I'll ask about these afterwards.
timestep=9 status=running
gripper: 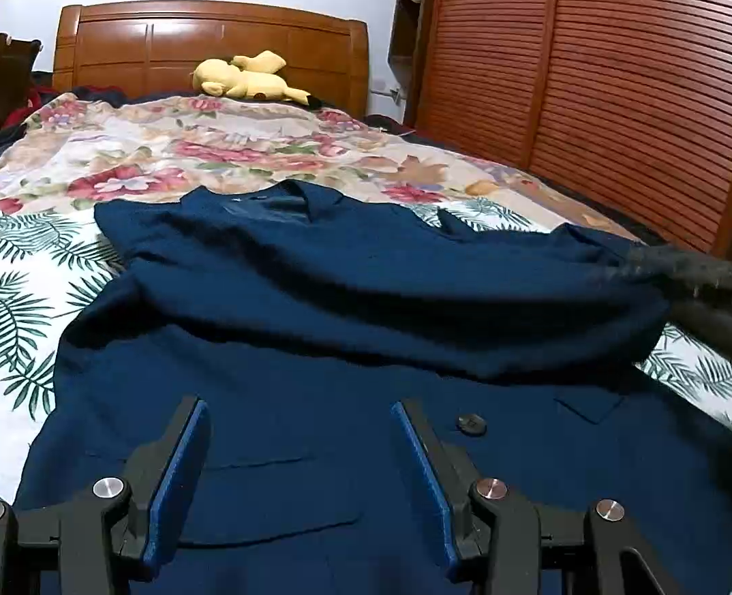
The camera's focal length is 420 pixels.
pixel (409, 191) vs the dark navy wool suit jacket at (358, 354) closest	The dark navy wool suit jacket at (358, 354).
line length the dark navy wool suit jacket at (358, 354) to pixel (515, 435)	12 cm.
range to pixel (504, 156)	121 cm.
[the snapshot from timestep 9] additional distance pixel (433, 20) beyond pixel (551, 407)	108 cm.
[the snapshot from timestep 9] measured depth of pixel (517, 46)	108 cm.
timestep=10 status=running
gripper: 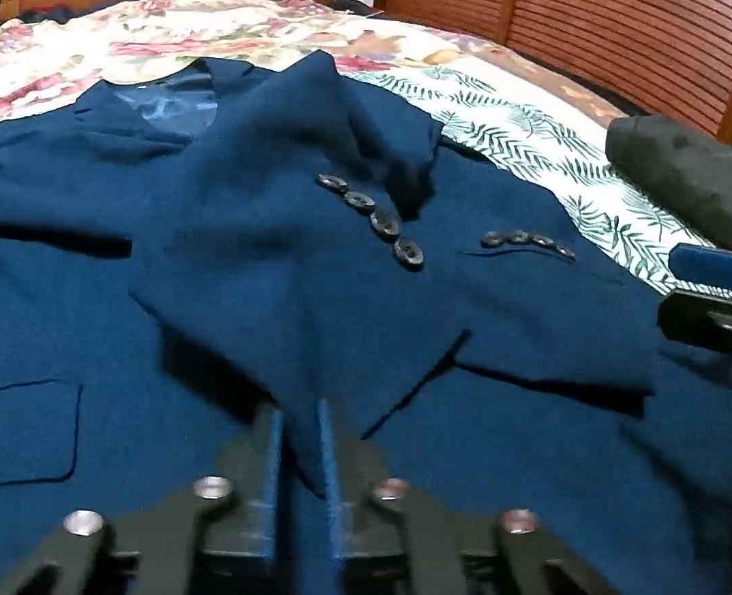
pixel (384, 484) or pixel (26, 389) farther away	Pixel (26, 389).
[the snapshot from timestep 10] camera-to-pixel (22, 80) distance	49 cm.
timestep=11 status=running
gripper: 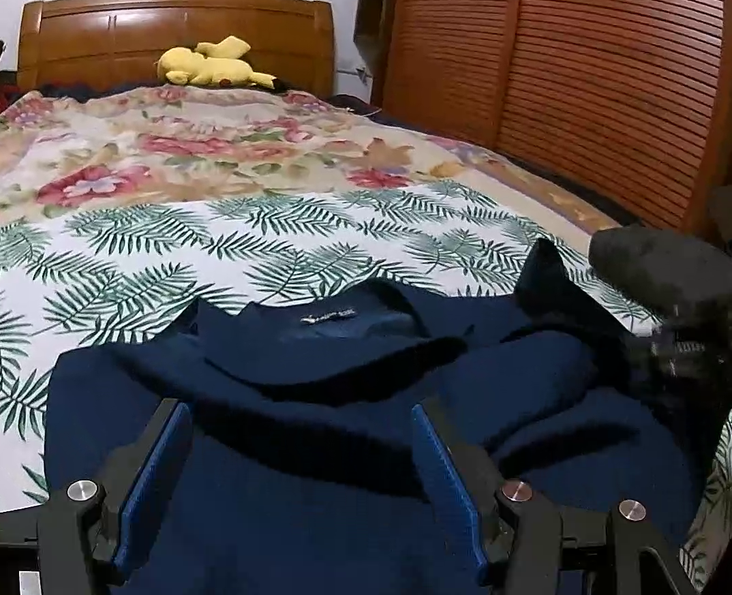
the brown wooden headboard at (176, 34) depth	137 cm.
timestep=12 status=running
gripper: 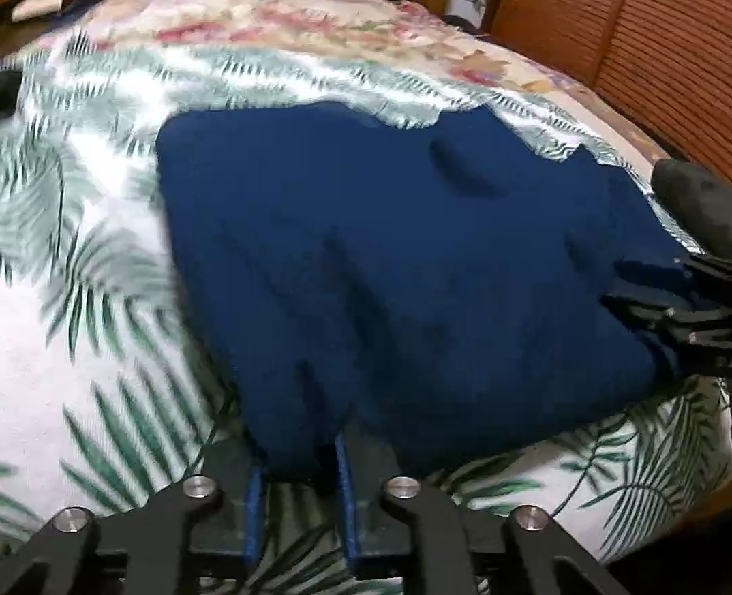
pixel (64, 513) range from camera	6 cm.
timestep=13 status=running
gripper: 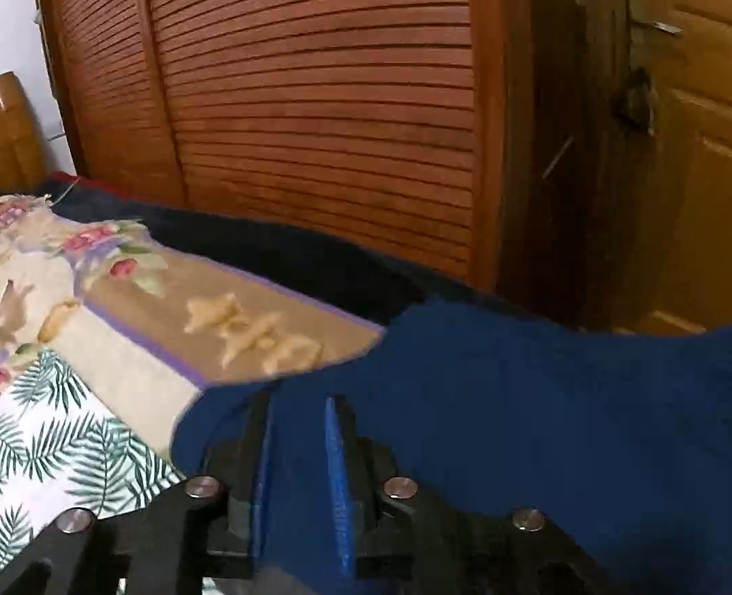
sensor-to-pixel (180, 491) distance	7 cm.
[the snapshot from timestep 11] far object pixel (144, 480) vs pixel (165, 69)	Pixel (165, 69).
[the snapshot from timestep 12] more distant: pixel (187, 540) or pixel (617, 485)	Pixel (617, 485).
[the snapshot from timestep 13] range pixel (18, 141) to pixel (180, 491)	161 cm.
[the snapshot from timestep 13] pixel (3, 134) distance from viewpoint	99 cm.
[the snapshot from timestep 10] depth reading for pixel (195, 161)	15 cm.
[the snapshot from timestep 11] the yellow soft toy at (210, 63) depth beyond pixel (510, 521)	130 cm.
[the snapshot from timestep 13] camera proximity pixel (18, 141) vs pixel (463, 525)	Pixel (463, 525).
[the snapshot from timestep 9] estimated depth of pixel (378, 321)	30 cm.
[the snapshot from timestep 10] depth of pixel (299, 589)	9 cm.
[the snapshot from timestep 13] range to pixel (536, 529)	7 cm.
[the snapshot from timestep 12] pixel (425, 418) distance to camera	13 cm.
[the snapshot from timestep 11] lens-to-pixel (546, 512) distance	7 cm.
